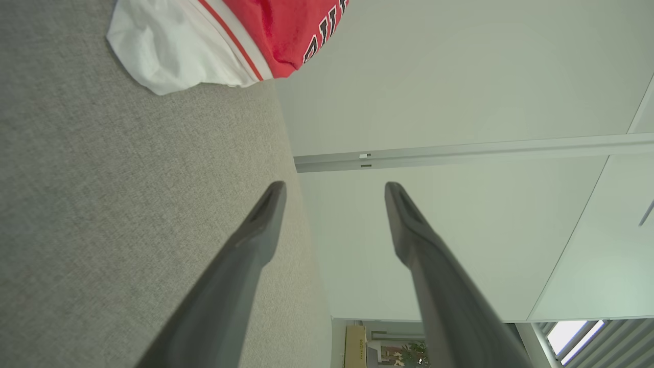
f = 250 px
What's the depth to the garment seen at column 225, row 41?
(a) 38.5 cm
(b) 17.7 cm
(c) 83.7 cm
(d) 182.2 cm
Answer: (b)
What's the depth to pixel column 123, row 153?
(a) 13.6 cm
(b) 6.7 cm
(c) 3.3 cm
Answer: (a)
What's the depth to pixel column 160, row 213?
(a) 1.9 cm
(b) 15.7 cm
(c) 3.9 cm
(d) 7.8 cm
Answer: (b)
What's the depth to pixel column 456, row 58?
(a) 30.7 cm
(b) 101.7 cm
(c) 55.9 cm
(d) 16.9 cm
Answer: (c)
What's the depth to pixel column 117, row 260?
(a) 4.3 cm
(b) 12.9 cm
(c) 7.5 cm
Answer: (b)
